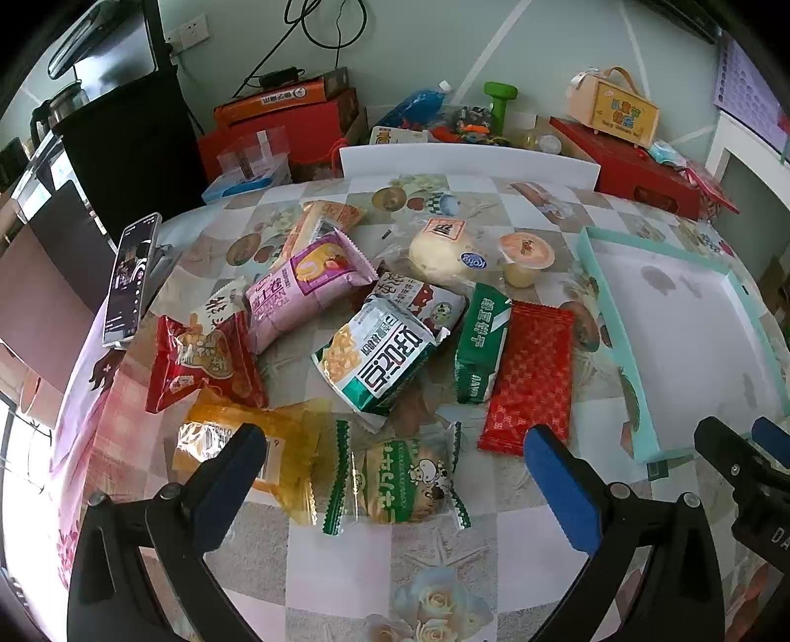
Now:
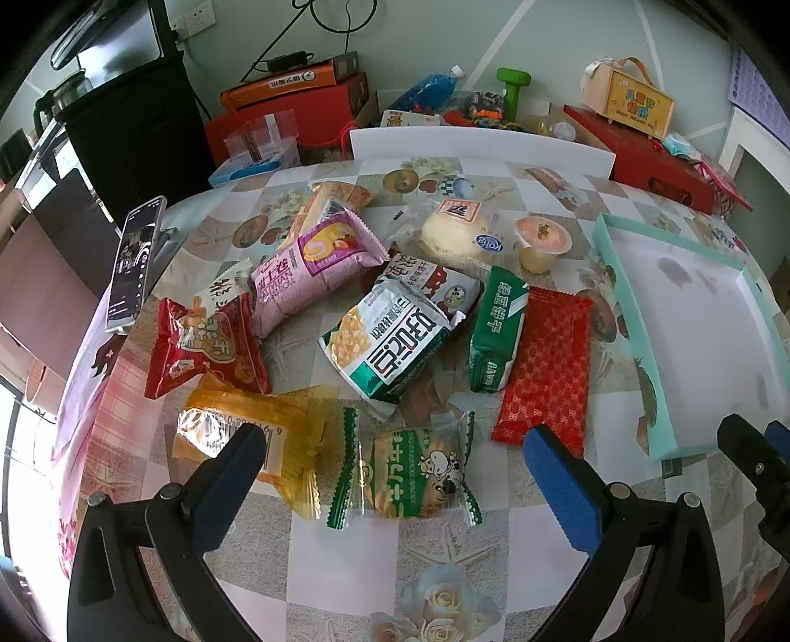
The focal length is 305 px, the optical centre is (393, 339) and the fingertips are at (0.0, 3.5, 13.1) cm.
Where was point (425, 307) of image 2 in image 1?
[412, 324]
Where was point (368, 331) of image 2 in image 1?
[358, 347]
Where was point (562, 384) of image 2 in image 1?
[545, 394]
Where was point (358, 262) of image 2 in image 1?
[348, 281]
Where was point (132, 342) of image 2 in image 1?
[130, 358]
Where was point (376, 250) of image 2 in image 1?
[365, 269]
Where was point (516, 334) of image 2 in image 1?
[498, 348]
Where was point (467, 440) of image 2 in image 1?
[454, 449]
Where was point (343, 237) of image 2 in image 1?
[334, 257]
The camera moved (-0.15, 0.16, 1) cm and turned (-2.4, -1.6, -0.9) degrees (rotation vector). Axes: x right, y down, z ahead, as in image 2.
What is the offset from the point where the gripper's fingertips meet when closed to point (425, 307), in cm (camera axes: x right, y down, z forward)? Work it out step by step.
Same point in image 1: (412, 324)
Lens distortion: small
Without the rotation = (412, 324) rotated by (2.4, 1.6, 0.9) degrees = (421, 311)
Shift in x = 421 − 425 = -4 px, too small to triangulate
Estimated depth ≈ 16.4 cm
Right of the camera = (x − centre x) × depth / focal length = (425 − 393) × 16.4 / 305 = 1.7 cm
Down from the camera = (y − centre y) × depth / focal length = (307 − 339) × 16.4 / 305 = -1.7 cm
From the fingertips = (right, down, depth) − fingertips = (1.7, -1.7, 16.4) − (0.0, 3.5, 13.1) = (1.7, -5.2, 3.3) cm
Would closing now pinch that exact spot? no
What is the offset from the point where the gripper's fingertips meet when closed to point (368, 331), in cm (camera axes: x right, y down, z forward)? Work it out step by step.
Same point in image 1: (358, 347)
Lens distortion: small
Without the rotation = (358, 347) rotated by (2.4, 1.6, 0.9) degrees = (367, 334)
Shift in y = 334 − 331 = 3 px, too small to triangulate
Estimated depth ≈ 17.0 cm
Right of the camera = (x − centre x) × depth / focal length = (368 − 393) × 17.0 / 305 = -1.4 cm
Down from the camera = (y − centre y) × depth / focal length = (331 − 339) × 17.0 / 305 = -0.4 cm
From the fingertips = (right, down, depth) − fingertips = (-1.4, -0.4, 17.0) − (0.0, 3.5, 13.1) = (-1.4, -3.9, 3.9) cm
Would closing now pinch that exact spot? no
